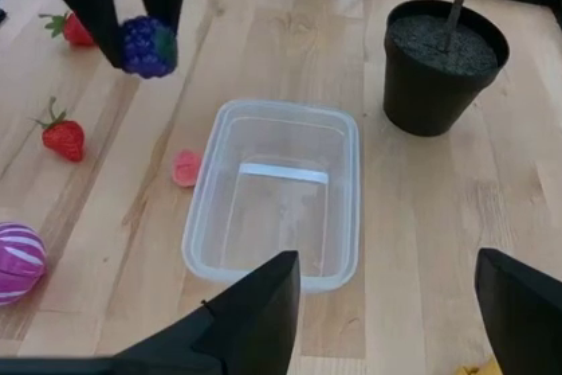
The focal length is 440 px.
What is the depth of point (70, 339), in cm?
29.4
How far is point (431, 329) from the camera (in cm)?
33.9
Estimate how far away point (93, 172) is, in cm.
37.3
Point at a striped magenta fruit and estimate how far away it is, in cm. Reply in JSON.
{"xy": [2, 257], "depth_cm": 27.5}
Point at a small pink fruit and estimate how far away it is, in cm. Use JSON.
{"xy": [187, 161], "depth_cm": 37.6}
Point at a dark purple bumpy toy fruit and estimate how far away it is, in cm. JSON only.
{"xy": [148, 36], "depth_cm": 34.0}
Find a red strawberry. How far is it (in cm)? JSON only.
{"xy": [65, 132], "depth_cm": 36.2}
